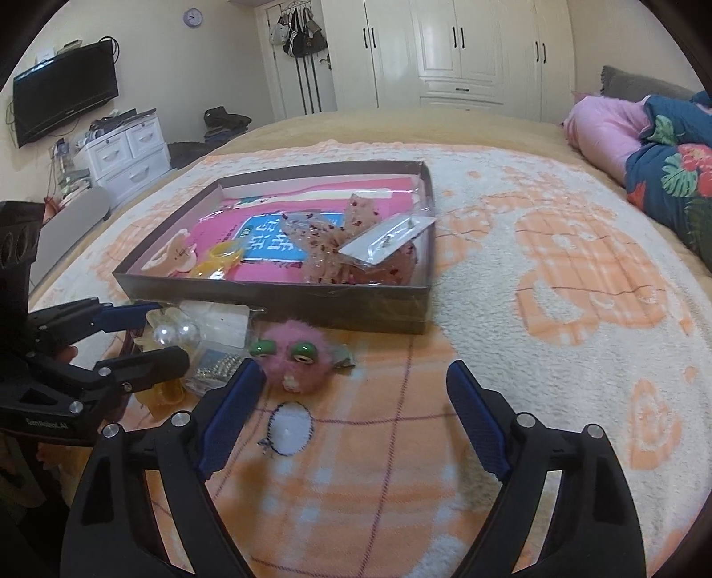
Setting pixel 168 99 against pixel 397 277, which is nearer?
pixel 397 277

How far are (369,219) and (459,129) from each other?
28.56 inches

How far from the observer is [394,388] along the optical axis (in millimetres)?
136

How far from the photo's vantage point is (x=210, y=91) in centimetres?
176.1

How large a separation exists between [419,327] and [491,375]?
2.05 inches

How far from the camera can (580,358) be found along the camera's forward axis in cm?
12.0

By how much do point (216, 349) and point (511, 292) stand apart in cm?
20.2

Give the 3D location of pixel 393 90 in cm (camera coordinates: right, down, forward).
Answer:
(36.7, -186.7, 200.0)

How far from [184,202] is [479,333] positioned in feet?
1.689

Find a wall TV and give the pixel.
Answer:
[61, 106]

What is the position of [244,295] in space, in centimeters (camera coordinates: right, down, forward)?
(-7.0, 0.2, 16.8)

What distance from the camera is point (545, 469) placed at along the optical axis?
4.6 centimetres

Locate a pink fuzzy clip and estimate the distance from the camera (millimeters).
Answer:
(298, 360), 128 millimeters

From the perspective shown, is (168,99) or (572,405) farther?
(168,99)

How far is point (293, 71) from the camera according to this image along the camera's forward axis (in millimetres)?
2389

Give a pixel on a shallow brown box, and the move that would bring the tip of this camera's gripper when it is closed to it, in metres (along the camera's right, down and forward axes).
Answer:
[266, 297], offset (-0.055, -0.033, 0.035)

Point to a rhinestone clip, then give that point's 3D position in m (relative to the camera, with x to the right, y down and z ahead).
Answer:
(217, 369), at (-0.077, 0.044, 0.137)

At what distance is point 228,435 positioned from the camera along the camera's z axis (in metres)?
0.076

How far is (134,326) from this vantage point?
154 mm

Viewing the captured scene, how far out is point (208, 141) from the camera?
6.102ft

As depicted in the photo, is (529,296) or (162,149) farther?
(162,149)
